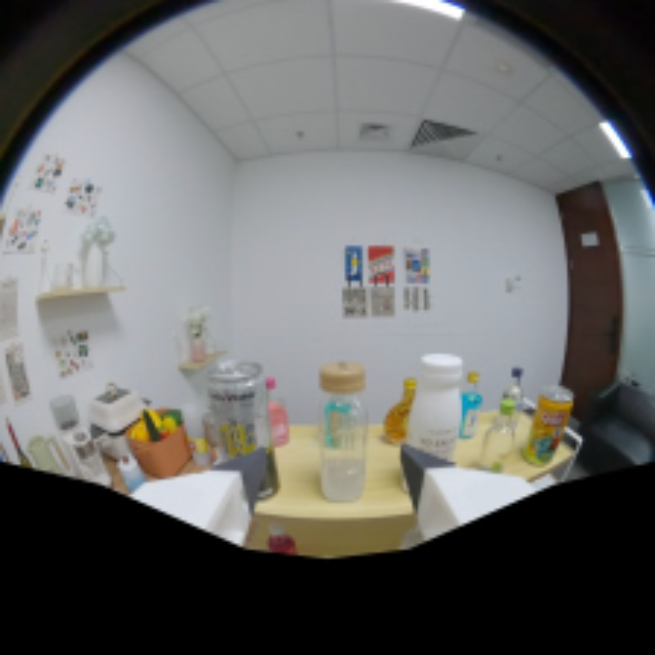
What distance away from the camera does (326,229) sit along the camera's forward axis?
1.949 metres

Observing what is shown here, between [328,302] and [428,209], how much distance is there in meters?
1.178

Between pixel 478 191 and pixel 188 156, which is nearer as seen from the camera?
pixel 188 156

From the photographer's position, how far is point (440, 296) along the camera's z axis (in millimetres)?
1967

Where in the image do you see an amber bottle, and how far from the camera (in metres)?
(399, 416), 0.317 metres

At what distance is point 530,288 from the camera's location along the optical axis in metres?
1.904

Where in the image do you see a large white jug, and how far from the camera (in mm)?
(437, 404), 200 mm

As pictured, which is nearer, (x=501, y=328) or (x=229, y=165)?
(x=229, y=165)

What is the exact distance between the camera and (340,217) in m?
1.931

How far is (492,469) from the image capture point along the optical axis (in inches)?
7.99

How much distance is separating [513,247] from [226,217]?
2.618 metres

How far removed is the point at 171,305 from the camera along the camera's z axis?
1210 millimetres

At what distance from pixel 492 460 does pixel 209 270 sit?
6.049ft

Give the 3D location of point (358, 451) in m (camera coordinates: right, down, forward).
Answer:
(0.028, 0.111, 0.213)

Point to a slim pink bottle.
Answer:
[273, 413]

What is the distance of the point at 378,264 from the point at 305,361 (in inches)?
38.72

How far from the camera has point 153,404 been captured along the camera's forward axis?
1.003 metres

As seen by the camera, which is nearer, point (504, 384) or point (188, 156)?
point (188, 156)

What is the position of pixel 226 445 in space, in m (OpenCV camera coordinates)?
(-0.092, 0.106, 0.203)

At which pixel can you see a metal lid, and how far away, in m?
(238,369), 0.214 m

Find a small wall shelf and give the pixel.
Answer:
[77,290]

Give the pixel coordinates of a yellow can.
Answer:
(548, 425)

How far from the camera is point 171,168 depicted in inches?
39.60
